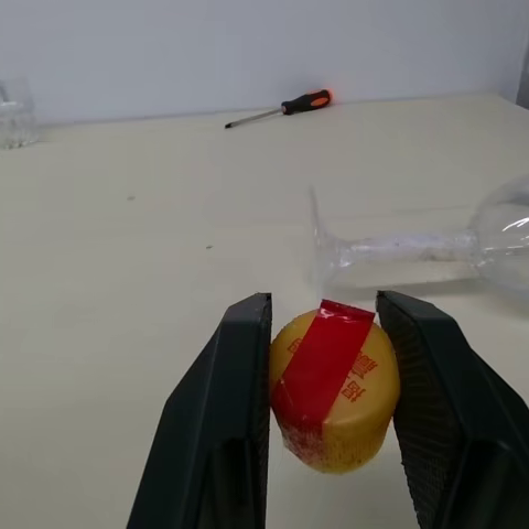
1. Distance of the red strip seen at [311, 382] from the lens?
about 0.076 meters
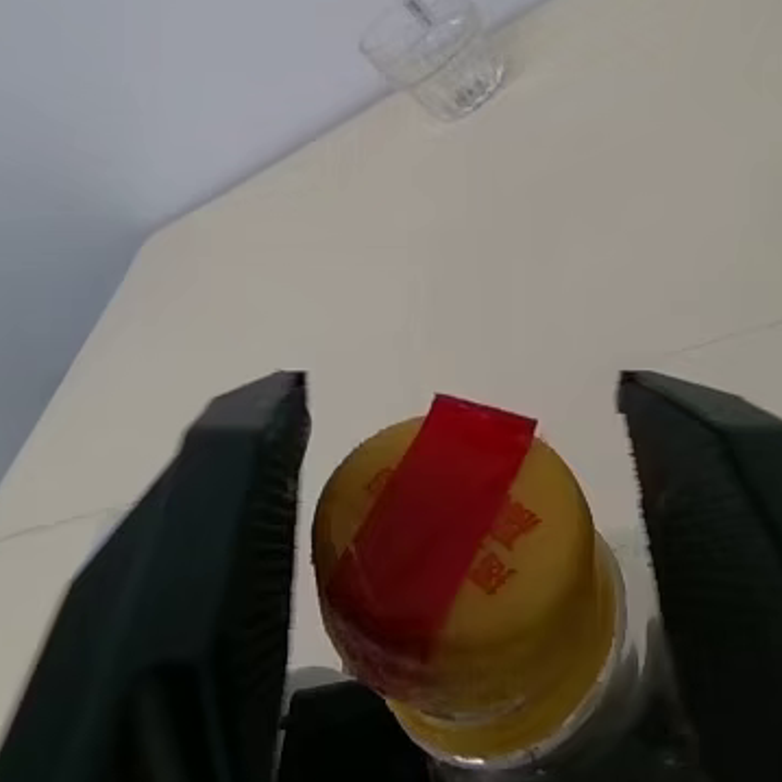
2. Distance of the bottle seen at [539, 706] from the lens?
about 0.082 meters
